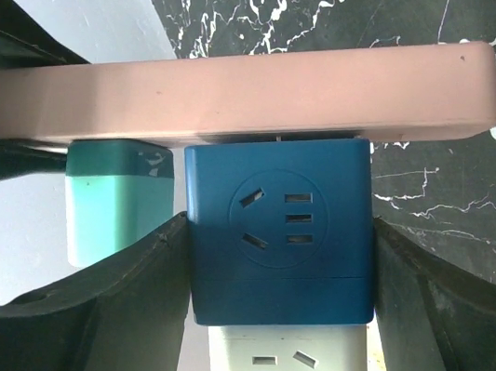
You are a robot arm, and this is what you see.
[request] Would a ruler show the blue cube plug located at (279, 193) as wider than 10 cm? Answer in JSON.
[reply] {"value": false}
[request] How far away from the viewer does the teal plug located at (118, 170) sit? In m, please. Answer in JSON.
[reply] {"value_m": 0.143}
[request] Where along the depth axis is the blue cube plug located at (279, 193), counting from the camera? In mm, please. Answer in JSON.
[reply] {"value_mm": 128}
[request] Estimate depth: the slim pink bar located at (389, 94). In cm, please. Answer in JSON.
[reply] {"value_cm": 13.2}
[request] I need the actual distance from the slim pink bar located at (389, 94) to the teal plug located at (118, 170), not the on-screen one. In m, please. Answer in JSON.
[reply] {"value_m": 0.098}
